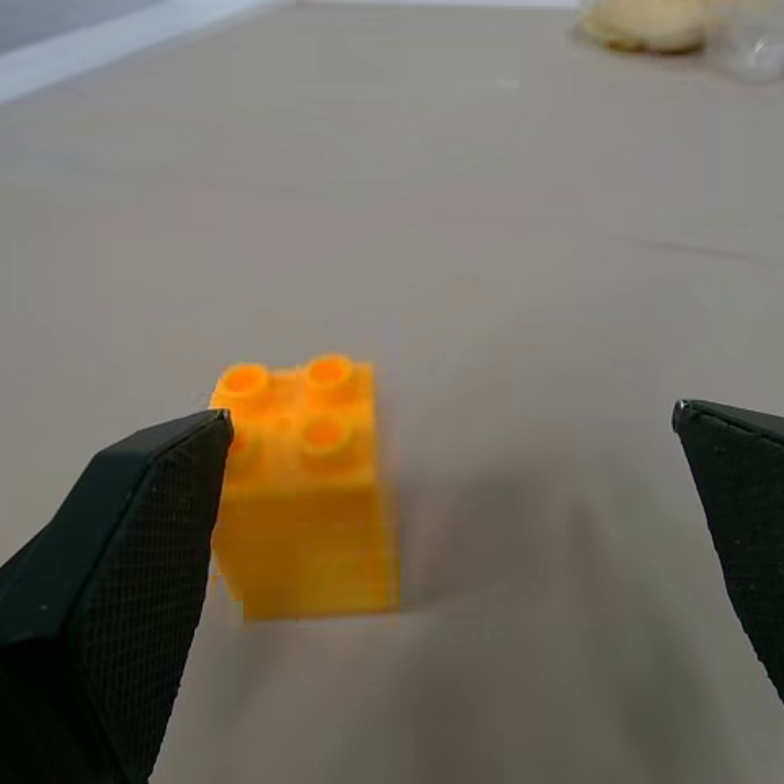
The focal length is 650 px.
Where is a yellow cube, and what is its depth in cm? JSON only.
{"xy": [304, 484], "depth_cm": 10.6}
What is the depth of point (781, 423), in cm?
8.2
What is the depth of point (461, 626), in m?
0.127
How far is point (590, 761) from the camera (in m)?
0.103
